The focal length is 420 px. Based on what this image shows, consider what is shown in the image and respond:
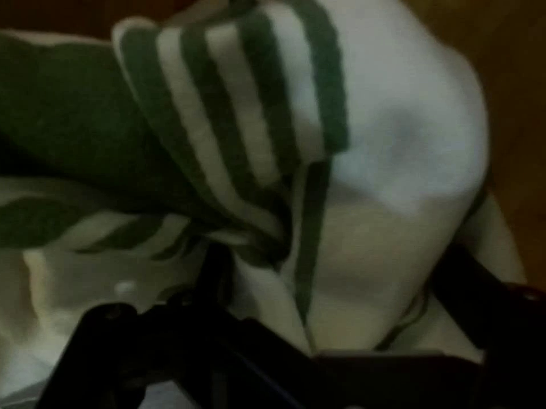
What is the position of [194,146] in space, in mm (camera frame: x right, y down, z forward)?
(-20, -15, 106)

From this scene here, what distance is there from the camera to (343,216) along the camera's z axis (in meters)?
0.119

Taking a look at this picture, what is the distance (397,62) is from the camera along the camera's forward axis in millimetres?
96

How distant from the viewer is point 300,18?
92mm

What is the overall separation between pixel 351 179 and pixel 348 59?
0.106ft

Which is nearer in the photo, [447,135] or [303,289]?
[447,135]

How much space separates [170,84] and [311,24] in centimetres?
3.5

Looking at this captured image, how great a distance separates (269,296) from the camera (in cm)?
12.6

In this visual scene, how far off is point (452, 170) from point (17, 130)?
0.109 m

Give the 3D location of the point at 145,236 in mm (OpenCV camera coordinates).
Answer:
(-38, 10, 122)

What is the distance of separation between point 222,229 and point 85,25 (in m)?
0.091

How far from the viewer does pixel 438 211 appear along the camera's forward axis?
116 mm

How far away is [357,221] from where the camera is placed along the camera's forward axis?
0.119 metres

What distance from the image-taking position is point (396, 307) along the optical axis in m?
0.128

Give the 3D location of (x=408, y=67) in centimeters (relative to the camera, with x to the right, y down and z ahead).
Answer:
(3.1, -3.1, 9.7)

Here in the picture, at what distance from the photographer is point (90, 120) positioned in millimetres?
102

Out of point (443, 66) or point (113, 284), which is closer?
point (443, 66)

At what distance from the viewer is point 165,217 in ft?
0.410

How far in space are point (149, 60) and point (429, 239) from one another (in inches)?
3.46
